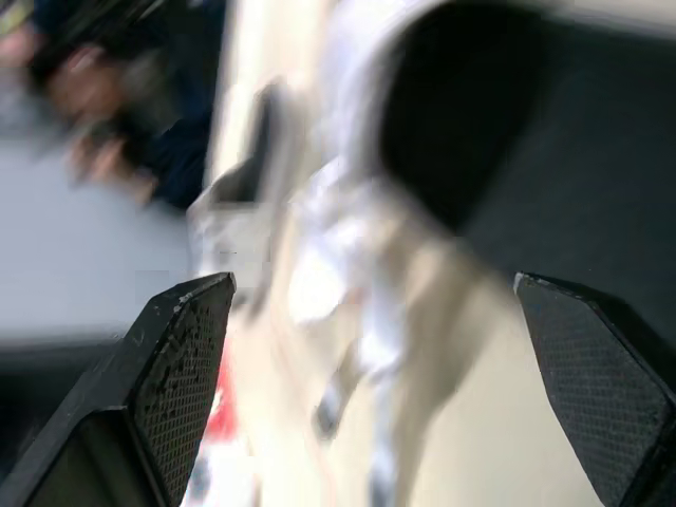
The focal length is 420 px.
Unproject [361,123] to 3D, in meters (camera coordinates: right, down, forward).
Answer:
(0.007, -0.045, 0.141)

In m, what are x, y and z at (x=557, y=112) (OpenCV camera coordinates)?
(0.066, -0.043, 0.126)

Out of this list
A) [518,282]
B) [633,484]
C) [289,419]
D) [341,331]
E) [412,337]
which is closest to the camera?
[633,484]

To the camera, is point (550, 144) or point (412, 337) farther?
point (412, 337)

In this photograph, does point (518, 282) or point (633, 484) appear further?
point (518, 282)

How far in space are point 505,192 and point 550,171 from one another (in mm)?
17

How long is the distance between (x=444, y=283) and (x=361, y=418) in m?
0.10

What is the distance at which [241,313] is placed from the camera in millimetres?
492

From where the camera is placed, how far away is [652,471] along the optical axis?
2.36 inches

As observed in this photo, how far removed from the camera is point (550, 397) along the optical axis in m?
0.09

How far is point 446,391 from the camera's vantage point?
176 millimetres

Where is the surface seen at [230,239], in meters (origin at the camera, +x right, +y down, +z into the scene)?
(-0.104, -0.015, 0.397)

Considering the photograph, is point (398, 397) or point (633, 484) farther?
point (398, 397)

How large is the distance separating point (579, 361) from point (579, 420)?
1.1 cm

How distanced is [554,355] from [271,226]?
334 mm

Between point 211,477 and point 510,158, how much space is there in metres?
0.40

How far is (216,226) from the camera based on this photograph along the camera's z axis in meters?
0.39

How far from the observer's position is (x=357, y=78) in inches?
5.36

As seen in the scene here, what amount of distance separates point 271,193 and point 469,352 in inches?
10.27

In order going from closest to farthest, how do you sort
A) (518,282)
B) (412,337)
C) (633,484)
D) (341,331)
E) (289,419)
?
(633,484) < (518,282) < (412,337) < (341,331) < (289,419)

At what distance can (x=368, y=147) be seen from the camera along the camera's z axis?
0.15m

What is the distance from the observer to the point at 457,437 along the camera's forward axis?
0.553ft

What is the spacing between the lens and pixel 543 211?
129 millimetres
